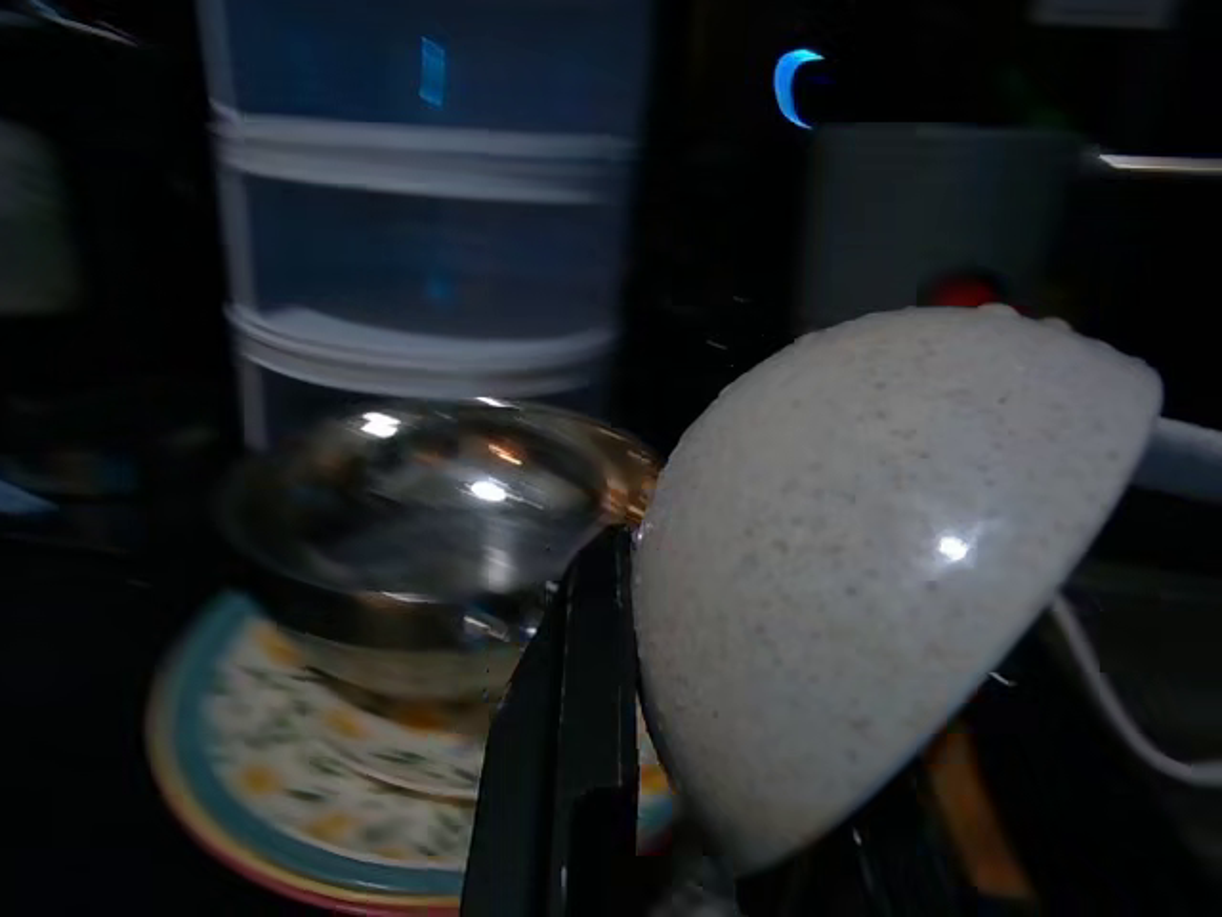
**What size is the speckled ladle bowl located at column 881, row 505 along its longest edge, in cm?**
~5.4 cm

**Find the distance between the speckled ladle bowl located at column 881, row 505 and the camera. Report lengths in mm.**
~62 mm

